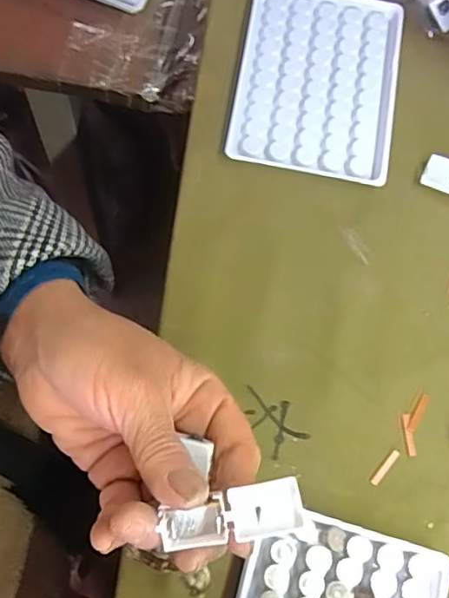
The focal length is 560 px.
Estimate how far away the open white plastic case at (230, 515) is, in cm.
21.8
